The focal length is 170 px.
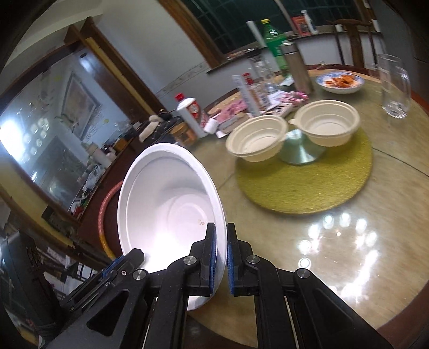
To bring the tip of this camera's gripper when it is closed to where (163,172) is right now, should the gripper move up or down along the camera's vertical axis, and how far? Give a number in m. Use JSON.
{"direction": "up", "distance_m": 0.049}

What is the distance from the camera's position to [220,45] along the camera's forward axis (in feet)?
4.161

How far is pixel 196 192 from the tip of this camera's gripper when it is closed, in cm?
5.3

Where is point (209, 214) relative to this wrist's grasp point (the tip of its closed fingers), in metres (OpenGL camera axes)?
(-0.010, 0.008, -0.027)

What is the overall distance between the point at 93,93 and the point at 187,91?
1.077 m

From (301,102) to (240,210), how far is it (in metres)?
0.376

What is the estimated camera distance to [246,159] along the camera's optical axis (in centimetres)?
36.1

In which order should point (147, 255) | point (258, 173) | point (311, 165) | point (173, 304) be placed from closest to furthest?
1. point (173, 304)
2. point (147, 255)
3. point (311, 165)
4. point (258, 173)

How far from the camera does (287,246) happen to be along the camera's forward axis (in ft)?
0.796

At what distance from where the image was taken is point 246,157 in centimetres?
34.9

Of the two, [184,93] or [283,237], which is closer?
[283,237]

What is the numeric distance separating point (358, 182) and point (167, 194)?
300 mm

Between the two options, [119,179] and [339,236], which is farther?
[119,179]

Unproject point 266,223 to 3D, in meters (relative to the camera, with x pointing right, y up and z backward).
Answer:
(0.088, -0.072, -0.290)

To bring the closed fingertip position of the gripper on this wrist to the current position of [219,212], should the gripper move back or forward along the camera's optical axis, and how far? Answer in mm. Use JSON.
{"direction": "back", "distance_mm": 29}

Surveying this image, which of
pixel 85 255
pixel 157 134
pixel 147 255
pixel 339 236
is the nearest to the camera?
pixel 147 255

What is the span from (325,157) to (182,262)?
1.038 feet

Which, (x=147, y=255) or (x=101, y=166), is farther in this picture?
(x=101, y=166)

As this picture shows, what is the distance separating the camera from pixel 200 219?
0.164 metres

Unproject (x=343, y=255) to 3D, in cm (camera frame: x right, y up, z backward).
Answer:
(18.7, -10.6, -18.0)

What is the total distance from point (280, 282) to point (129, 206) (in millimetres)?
176

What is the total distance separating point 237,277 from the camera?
7.0 centimetres

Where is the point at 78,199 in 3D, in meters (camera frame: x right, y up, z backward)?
(-1.121, -0.113, -0.954)

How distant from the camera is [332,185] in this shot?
0.238 m

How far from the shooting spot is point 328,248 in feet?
0.659

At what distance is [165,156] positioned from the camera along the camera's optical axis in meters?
0.144

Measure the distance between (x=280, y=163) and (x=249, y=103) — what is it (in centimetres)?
21.7
